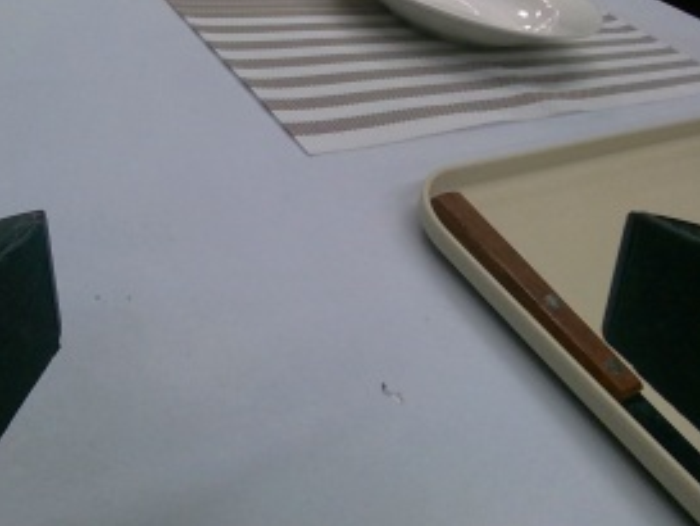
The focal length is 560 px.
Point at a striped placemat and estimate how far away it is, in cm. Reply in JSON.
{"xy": [360, 83], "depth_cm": 33.0}
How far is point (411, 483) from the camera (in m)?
0.154
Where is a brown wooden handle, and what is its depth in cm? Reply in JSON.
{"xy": [462, 219], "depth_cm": 22.0}
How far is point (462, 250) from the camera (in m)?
0.211
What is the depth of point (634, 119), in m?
0.377
